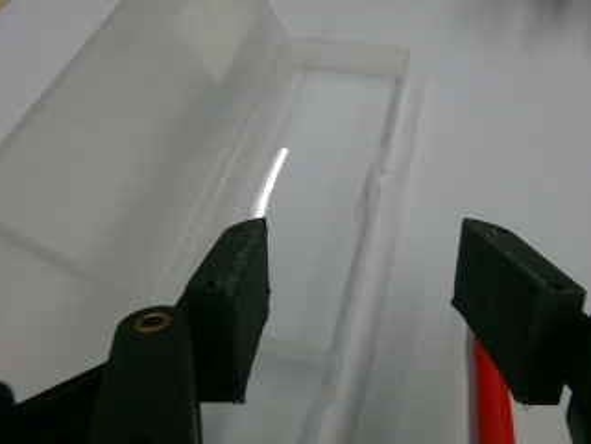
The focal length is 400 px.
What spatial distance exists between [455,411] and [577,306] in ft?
0.310

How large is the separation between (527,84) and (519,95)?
0.42 inches

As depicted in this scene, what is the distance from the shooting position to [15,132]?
12.7 centimetres

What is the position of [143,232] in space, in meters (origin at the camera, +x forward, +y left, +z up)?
(0.173, 0.063, -0.004)

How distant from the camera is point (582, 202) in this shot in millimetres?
177

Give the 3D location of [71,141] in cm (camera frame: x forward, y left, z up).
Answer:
(14.1, 7.5, 2.7)

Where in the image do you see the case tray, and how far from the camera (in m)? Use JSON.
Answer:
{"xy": [329, 174], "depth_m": 0.205}

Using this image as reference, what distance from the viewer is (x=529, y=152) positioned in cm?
19.5

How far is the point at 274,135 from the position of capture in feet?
0.736

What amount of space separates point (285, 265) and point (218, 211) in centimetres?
4.6

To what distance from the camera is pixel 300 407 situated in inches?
5.97

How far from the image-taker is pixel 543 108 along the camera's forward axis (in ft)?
0.683

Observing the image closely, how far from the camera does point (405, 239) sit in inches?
7.12

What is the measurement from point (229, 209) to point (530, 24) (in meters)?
0.223

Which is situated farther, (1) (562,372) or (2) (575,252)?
(2) (575,252)

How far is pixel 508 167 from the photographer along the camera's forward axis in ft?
0.631

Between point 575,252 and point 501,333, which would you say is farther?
point 575,252

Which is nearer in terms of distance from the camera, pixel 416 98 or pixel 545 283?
pixel 545 283
